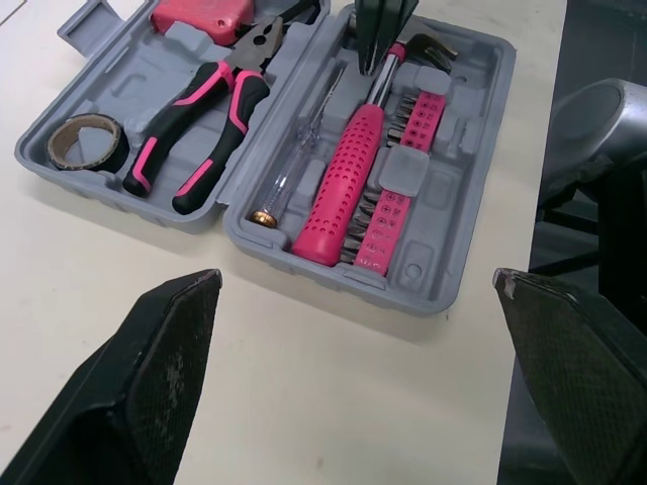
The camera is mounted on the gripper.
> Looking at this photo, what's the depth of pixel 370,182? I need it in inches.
Roughly 8.4 inches.
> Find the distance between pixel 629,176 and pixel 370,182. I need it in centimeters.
I get 23.1 centimeters.
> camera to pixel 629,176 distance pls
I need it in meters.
That's 0.308 meters.
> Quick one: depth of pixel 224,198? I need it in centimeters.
About 20.5 centimeters.
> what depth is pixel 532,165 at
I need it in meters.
Approximately 0.240 meters.
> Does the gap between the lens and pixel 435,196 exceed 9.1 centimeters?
Yes
